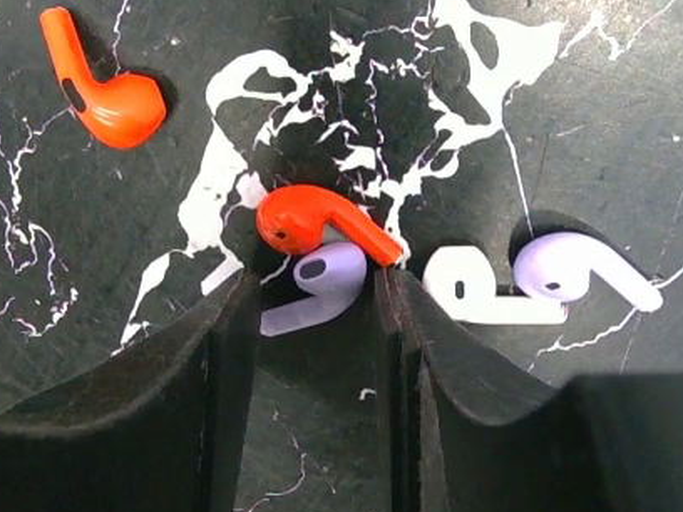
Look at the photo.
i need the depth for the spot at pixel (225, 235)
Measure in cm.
Around 15.3 cm.
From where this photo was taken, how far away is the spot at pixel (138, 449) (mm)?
Roughly 60 mm from the viewpoint.
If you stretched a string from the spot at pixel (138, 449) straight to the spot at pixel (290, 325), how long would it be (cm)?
roughly 10.0 cm
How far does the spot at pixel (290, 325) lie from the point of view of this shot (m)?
The camera is 0.160 m from the spot at pixel (290, 325).
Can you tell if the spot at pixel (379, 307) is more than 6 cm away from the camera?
yes
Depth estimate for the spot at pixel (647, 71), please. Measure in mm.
It's about 128 mm away.
